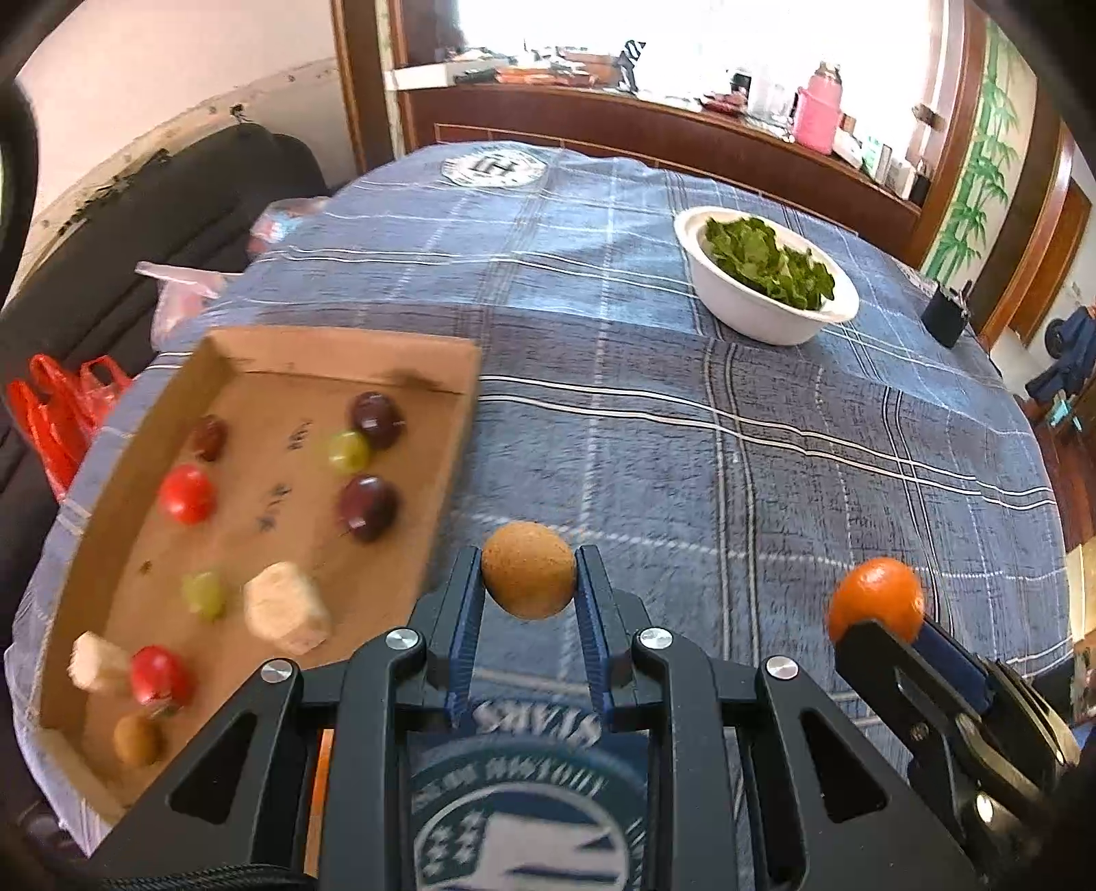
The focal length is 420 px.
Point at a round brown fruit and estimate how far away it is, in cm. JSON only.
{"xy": [528, 573], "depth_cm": 10.7}
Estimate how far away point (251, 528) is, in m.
0.181
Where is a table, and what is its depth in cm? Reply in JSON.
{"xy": [754, 480], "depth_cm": 20.1}
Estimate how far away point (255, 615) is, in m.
0.133
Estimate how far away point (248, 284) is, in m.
0.307
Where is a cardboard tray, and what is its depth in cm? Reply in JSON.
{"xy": [439, 384], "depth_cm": 22.9}
